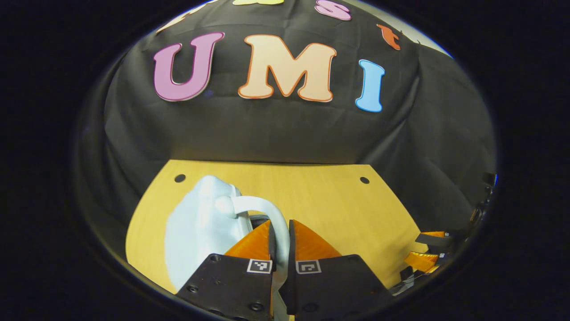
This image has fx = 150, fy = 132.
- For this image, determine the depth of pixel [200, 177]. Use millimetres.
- roughly 507 mm
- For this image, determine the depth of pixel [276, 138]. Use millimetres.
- roughly 552 mm
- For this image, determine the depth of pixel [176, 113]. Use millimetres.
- roughly 389 mm
